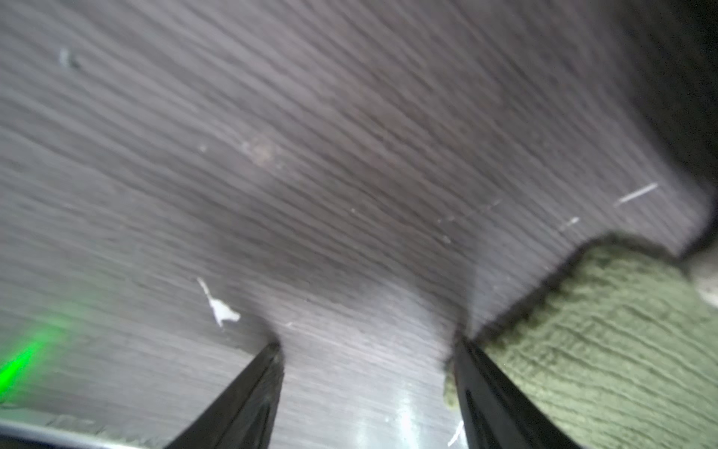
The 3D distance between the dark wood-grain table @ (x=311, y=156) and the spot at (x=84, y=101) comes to 4.6 cm.
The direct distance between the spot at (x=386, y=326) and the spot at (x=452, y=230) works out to 4.0 cm.
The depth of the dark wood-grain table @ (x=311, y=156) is 5.8 cm.
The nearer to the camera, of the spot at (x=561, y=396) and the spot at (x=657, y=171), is the spot at (x=657, y=171).
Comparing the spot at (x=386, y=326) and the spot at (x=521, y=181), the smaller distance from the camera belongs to the spot at (x=521, y=181).
